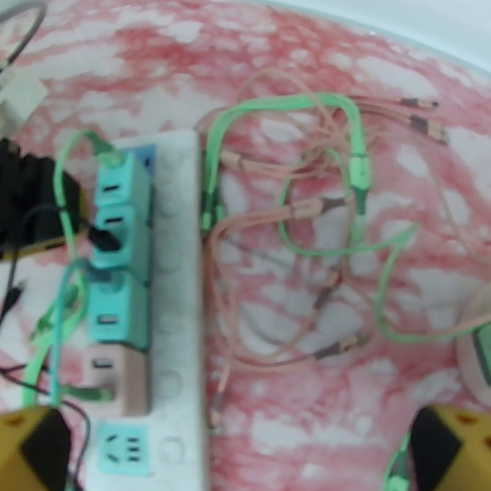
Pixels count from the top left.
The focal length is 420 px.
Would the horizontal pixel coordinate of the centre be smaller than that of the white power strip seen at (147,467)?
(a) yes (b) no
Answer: b
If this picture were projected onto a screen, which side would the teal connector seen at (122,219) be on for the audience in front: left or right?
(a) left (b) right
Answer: a
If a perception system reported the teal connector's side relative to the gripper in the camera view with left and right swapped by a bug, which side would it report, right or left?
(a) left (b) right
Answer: b
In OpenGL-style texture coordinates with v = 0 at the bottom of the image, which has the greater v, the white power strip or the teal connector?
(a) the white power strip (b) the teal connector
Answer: b
